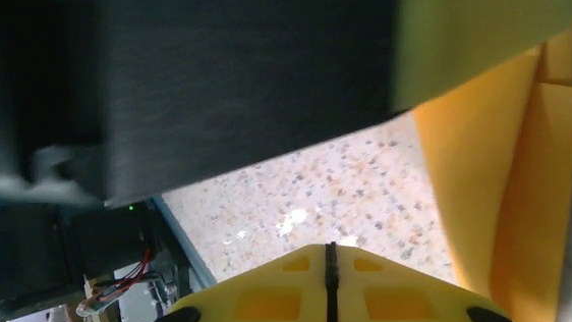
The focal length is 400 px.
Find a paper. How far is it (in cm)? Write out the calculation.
Location: (535, 207)
Edge pixels: (501, 214), (568, 223)
Size in the image = √((568 − 501)² + (223 − 214)²) = 68 px
Physical size ≈ 1.4 cm
Distance = focal length × physical size / size in the image = 400 × 1.4 / 68 = 8.2 cm
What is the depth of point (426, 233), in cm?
11.7
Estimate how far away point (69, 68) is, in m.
0.052
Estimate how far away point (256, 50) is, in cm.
4.0
